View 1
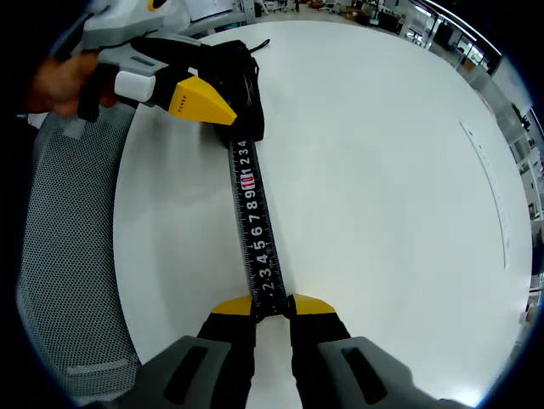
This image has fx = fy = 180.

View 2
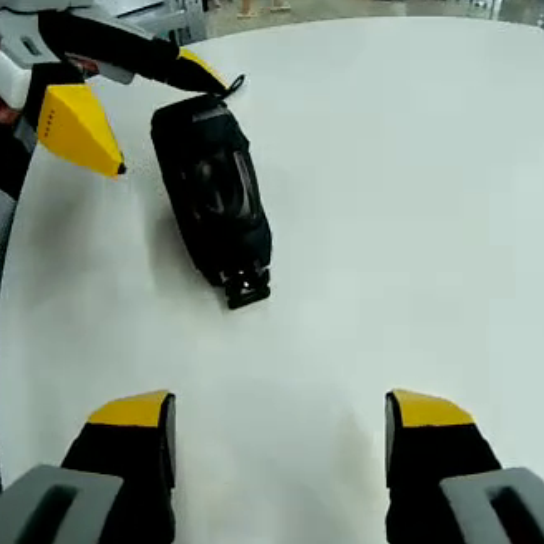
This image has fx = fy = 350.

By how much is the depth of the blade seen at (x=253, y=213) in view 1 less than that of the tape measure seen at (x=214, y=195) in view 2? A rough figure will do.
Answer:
3 cm
